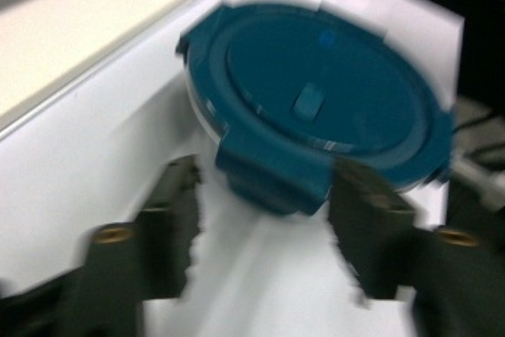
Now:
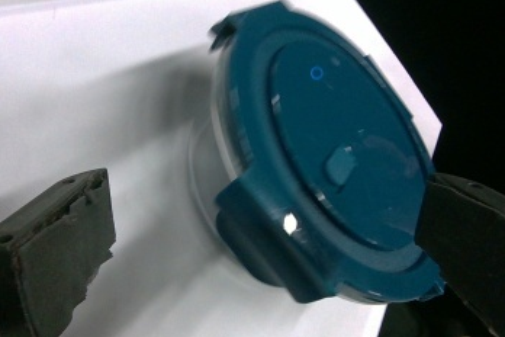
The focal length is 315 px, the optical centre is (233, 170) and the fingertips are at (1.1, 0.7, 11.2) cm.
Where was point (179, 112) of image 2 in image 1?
[187, 123]
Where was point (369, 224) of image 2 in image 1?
[353, 136]
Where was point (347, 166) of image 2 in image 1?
[316, 99]
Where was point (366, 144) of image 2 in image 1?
[331, 76]
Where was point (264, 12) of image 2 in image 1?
[210, 19]
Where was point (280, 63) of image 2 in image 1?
[233, 49]
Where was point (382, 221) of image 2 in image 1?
[368, 127]
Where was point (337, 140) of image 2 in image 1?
[301, 84]
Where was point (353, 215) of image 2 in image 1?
[333, 134]
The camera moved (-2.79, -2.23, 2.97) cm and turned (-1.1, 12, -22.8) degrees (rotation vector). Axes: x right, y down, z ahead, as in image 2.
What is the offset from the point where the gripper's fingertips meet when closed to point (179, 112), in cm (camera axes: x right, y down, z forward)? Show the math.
Match in image 1: (187, 123)
Lens distortion: small
Corrected for the turn = (187, 123) rotated by (1.1, -12, 22.8) degrees = (143, 86)
Shift in x = 143 − 179 = -36 px
Pixels from centre = 143 − 233 = -90 px
Depth = (focal length × move right − pixels from centre × move ahead) ÷ shift = (315 × (-2.79) − (-90) × 2.97) ÷ (-36) = (-878.85 − (-267.3)) ÷ (-36) = -611.55 ÷ (-36) = 17.0 cm
Right of the camera = (x − centre x) × depth ÷ focal length = (179 − 233) × 17.0 ÷ 315 = -2.9 cm
Down from the camera = (y − centre y) × depth ÷ focal length = (112 − 170) × 17.0 ÷ 315 = -3.1 cm
Offset = (right, down, depth) − fingertips = (-2.9, -3.1, 17.0) − (1.1, 0.7, 11.2) = (-4.0, -3.8, 5.8) cm
Between the fingers? no
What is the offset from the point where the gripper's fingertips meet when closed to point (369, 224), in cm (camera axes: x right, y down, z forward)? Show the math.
Match in image 1: (353, 136)
Lens distortion: small
Corrected for the turn = (353, 136) rotated by (1.1, -12, 22.8) degrees = (288, 166)
Shift in x = 288 − 369 = -81 px
Pixels from centre = 288 − 233 = 55 px
Depth = (focal length × move right − pixels from centre × move ahead) ÷ shift = (315 × (-2.79) − 55 × 2.97) ÷ (-81) = (-878.85 − 163.35) ÷ (-81) = -1042.2 ÷ (-81) = 12.9 cm
Right of the camera = (x − centre x) × depth ÷ focal length = (369 − 233) × 12.9 ÷ 315 = 5.6 cm
Down from the camera = (y − centre y) × depth ÷ focal length = (224 − 170) × 12.9 ÷ 315 = 2.2 cm
Offset = (right, down, depth) − fingertips = (5.6, 2.2, 12.9) − (1.1, 0.7, 11.2) = (4.5, 1.5, 1.7) cm
Between the fingers? no
